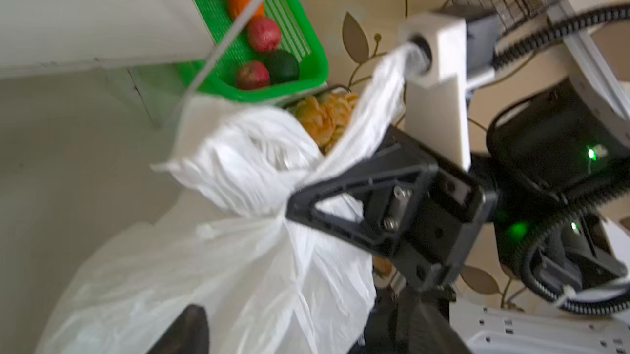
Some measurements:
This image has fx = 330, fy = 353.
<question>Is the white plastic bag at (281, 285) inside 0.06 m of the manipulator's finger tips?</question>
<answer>No</answer>
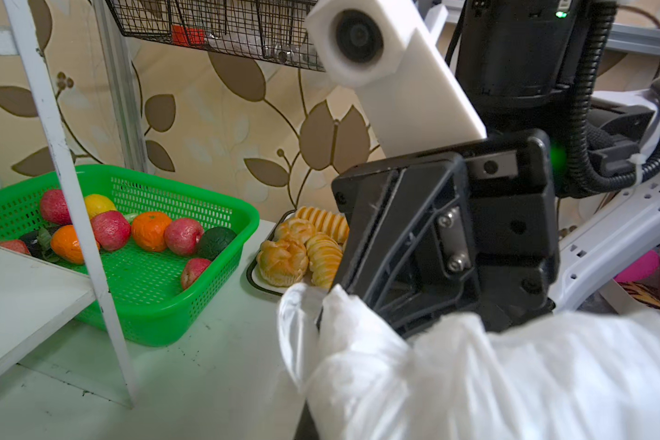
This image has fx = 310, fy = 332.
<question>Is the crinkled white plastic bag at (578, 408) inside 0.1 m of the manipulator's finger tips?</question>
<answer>Yes</answer>
